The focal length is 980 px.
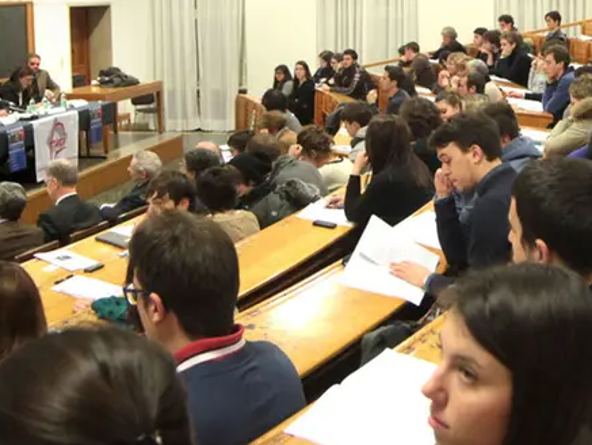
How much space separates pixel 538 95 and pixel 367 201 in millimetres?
4208

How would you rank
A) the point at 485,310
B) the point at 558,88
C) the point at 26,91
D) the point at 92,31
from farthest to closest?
1. the point at 92,31
2. the point at 26,91
3. the point at 558,88
4. the point at 485,310

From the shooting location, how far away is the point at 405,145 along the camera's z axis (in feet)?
15.5

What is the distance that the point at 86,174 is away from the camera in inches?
422

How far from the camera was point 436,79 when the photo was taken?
9.97 m

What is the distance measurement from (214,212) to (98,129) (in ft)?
23.4

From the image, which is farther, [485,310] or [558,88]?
[558,88]

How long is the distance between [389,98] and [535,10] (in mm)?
6388

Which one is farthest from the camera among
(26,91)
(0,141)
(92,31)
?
(92,31)

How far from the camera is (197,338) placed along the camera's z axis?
2.36 meters

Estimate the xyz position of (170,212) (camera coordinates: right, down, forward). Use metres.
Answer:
(-0.35, -0.03, 2.81)

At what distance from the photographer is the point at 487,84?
7.64m

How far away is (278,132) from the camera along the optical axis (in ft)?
25.5

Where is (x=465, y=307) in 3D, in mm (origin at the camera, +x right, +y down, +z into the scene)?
(265, 133, 1526)

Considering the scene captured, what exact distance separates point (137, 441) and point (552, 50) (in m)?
6.39

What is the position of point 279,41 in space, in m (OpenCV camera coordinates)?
(-0.24, -2.78, 15.30)

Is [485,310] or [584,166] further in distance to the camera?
[584,166]

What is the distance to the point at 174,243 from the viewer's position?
2367 mm

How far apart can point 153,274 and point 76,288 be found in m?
2.07

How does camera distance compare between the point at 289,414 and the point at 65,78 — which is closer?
the point at 289,414

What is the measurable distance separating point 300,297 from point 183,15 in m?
12.8

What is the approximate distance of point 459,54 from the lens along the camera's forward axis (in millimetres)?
9524

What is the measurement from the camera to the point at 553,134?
17.7ft
